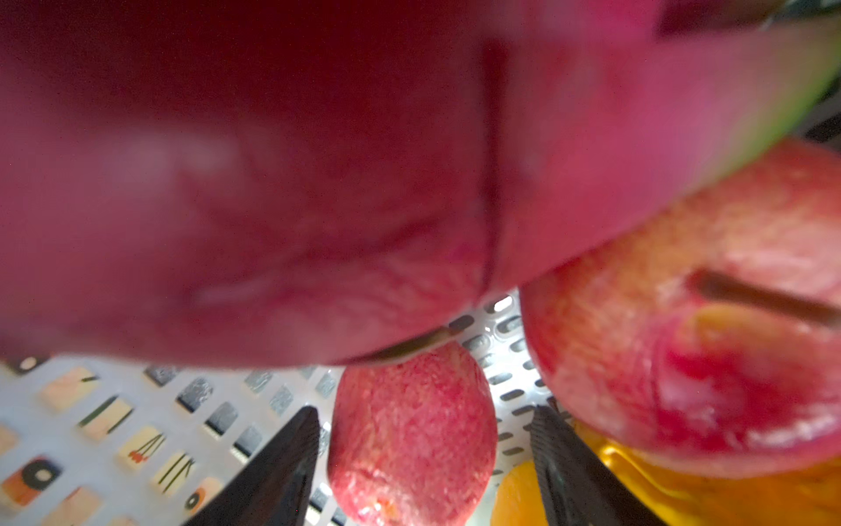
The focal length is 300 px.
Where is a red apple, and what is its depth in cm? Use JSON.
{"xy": [413, 441], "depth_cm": 7.6}
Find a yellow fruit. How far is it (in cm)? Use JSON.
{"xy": [518, 506], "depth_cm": 11.2}
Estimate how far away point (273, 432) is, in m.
0.102
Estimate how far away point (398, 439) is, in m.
0.076
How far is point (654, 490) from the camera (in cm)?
8.4
